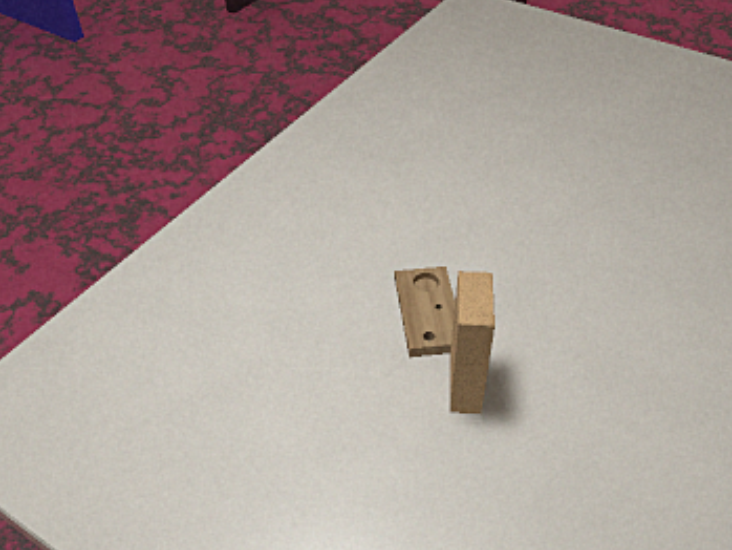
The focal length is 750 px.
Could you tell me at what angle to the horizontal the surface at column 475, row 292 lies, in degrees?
0 degrees
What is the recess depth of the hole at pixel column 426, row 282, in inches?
0.3 in
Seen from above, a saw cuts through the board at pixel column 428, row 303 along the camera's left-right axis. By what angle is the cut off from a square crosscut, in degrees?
5 degrees
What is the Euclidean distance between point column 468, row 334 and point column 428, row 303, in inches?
5.7 in
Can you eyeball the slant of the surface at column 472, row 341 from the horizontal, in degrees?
90 degrees
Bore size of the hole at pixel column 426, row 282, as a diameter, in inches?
1.0 in
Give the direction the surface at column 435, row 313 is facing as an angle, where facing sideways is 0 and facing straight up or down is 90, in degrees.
89 degrees
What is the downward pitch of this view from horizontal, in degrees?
46 degrees
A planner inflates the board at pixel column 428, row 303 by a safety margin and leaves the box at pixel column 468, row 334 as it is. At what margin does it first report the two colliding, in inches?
0.3 in
